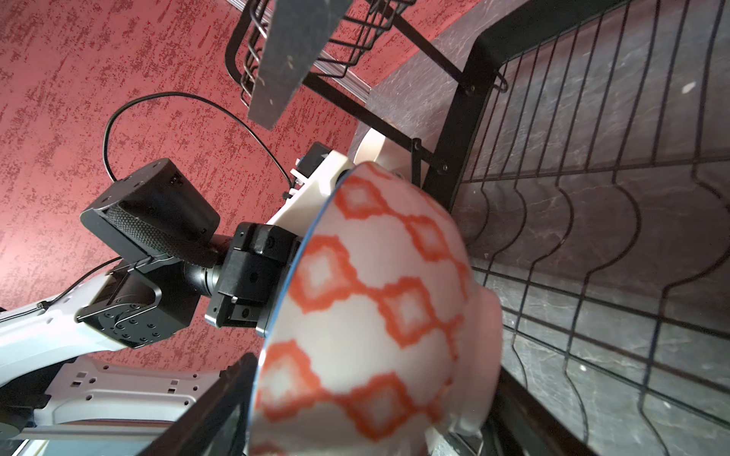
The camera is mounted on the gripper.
What's the lateral misalignment of the orange-patterned bowl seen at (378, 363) relative to the jaws? In cm, please. Format: JSON Positive means right.
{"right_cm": 0.5}

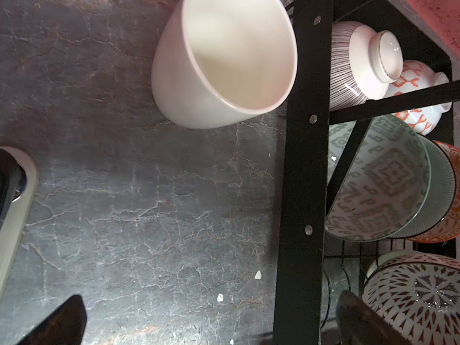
What's the lateral misalignment of the dish rack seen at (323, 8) relative to the jaws? In cm, please. Format: JSON Positive means right.
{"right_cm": 11.3}

